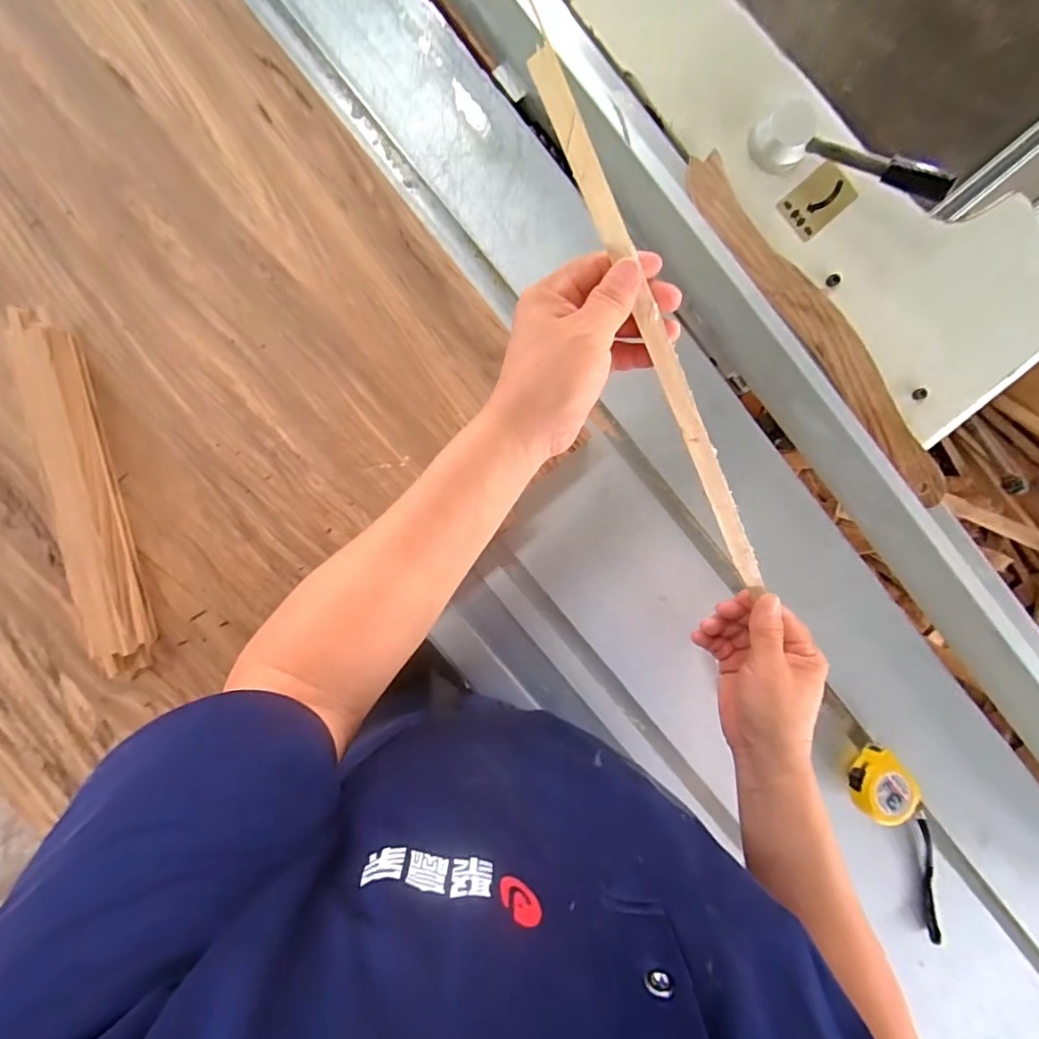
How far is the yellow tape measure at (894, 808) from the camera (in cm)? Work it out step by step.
Edge pixels: (848, 766), (943, 938)
Actual size: about 19.5 cm
Size in the image = sqrt((943 - 848)^2 + (938 - 766)^2) = 196 px
Focal length: about 530 px
Depth = focal length * actual size / size in the image = 530 * 19.5 / 196 = 52.7 cm
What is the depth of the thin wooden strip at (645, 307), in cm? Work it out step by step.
Edge pixels: (538, 51), (760, 591)
Actual size: about 38.3 cm
Size in the image = sqrt((760 - 538)^2 + (591 - 51)^2) = 584 px
Depth = focal length * actual size / size in the image = 530 * 38.3 / 584 = 34.8 cm
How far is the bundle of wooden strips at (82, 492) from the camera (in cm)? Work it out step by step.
Edge pixels: (35, 314), (129, 672)
Actual size: about 31.4 cm
Size in the image = sqrt((129 - 35)^2 + (672 - 314)^2) = 370 px
Depth = focal length * actual size / size in the image = 530 * 31.4 / 370 = 45.0 cm
